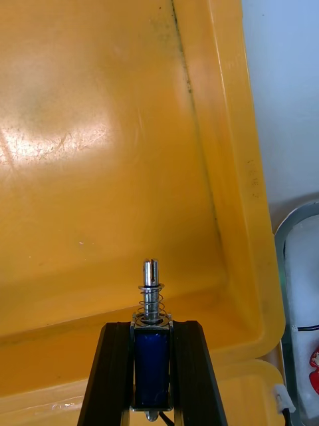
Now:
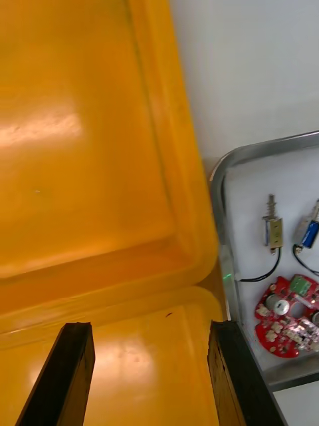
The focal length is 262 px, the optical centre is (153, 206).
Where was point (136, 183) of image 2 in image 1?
[187, 233]
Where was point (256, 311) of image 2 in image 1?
[312, 359]
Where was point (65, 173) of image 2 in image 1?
[111, 224]
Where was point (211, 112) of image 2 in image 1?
[272, 154]
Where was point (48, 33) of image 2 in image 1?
[89, 75]
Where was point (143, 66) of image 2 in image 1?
[197, 107]
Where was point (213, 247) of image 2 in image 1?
[280, 324]
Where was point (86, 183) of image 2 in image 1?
[134, 234]
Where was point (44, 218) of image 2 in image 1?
[91, 269]
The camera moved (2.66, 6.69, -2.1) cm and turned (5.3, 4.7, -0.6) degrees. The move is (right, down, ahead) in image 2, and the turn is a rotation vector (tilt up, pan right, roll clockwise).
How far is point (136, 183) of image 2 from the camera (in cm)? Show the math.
Same point in image 1: (187, 233)
Lens distortion: small
Without the rotation = (187, 233) rotated by (-5.3, -4.7, 0.6) degrees = (165, 258)
Disparity in y = 258 − 183 = 75 px
Pixels from centre = 258 − 206 = 52 px
Depth = (focal length × move down − pixels from centre × move ahead) / disparity = (262 × 6.69 − 52 × (-2.1)) / 75 = (1752.78 − (-109.2)) / 75 = 1861.98 / 75 = 24.8 cm
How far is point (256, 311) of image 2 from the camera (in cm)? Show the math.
Same point in image 1: (312, 359)
Lens distortion: small
Without the rotation = (312, 359) rotated by (-5.3, -4.7, 0.6) degrees = (291, 387)
Disparity in y = 387 − 311 = 76 px
Pixels from centre = 387 − 206 = 181 px
Depth = (focal length × move down − pixels from centre × move ahead) / disparity = (262 × 6.69 − 181 × (-2.1)) / 76 = (1752.78 − (-380.1)) / 76 = 2132.88 / 76 = 28.1 cm
